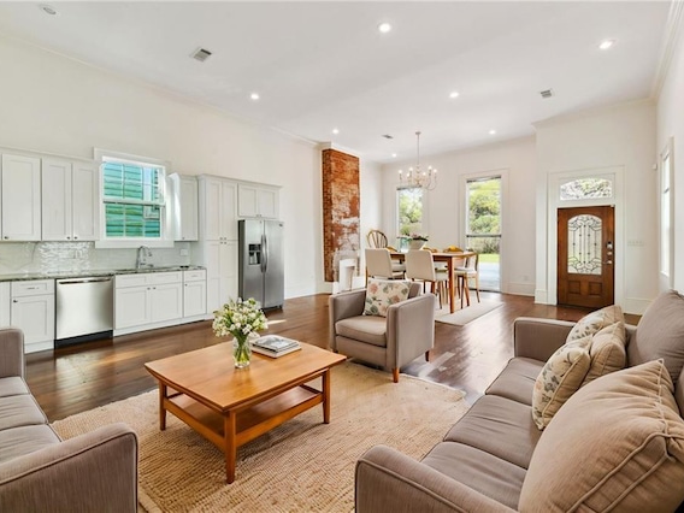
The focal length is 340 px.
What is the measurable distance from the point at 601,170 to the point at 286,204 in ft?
18.3

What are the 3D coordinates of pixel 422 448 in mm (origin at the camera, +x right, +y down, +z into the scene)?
(466, 1122, 1968)

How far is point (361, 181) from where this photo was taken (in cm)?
876

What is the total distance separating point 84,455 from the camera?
3.29 ft

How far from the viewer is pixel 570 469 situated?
2.56ft

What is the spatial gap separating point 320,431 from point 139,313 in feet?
10.8

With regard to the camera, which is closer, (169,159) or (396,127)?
(169,159)

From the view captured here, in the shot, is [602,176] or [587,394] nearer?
[587,394]

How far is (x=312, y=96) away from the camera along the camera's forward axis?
512cm

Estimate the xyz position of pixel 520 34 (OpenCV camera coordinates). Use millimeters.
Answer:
(1892, -2355, 3580)

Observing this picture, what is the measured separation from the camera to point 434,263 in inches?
235

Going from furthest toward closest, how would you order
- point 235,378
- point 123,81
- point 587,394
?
point 123,81, point 235,378, point 587,394

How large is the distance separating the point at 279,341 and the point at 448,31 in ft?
11.6

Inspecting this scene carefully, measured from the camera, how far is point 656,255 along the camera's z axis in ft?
16.9

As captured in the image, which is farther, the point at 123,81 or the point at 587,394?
the point at 123,81

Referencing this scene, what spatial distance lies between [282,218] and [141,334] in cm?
341

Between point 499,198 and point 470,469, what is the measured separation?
7.31 m

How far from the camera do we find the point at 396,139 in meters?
7.14

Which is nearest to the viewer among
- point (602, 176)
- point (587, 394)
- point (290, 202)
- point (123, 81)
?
point (587, 394)

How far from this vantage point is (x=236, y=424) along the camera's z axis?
1.91 m

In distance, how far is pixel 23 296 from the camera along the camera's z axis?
3.46 m

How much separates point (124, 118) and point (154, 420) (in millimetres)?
4178

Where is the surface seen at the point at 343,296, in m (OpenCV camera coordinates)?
(0.02, 0.40, 3.34)
